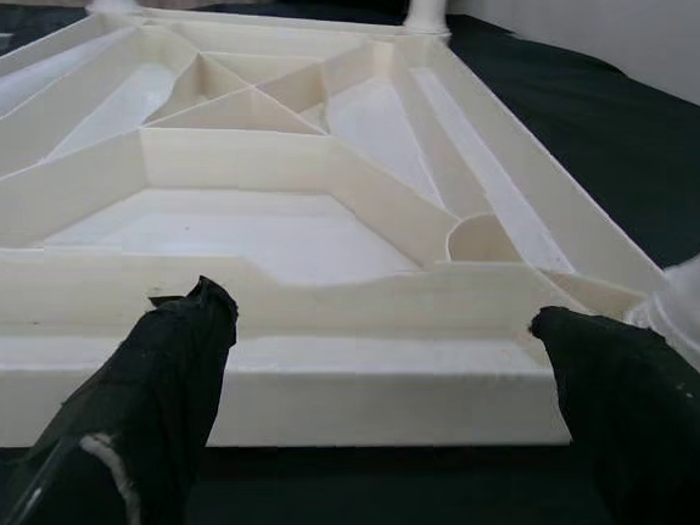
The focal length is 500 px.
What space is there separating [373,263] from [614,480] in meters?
0.14

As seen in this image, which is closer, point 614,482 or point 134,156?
point 614,482

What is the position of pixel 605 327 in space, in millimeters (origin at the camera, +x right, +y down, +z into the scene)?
(42, 11, 81)

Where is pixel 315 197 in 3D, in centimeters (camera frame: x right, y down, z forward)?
(-1.7, -3.3, 25.4)

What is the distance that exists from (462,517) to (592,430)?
0.262 feet

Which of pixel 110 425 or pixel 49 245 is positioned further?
pixel 49 245

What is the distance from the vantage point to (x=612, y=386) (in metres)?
0.08

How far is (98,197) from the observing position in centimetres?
22.5

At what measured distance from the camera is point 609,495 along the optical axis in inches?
2.99

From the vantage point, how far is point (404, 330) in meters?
0.16

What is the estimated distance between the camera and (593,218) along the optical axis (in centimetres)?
19.6

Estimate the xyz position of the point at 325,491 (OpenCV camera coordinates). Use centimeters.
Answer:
(-0.7, 6.8, 14.9)

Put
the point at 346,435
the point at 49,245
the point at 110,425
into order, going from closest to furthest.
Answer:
the point at 110,425 → the point at 346,435 → the point at 49,245

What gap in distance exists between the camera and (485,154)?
0.29 meters

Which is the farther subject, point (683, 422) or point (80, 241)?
point (80, 241)

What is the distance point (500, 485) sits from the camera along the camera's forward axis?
0.15 meters

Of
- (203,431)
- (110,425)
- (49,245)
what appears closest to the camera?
(110,425)

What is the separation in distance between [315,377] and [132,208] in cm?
14.8

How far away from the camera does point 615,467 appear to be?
0.08m

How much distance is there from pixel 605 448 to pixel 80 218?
219 mm

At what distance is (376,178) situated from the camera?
9.12 inches

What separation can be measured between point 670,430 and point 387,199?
171 mm
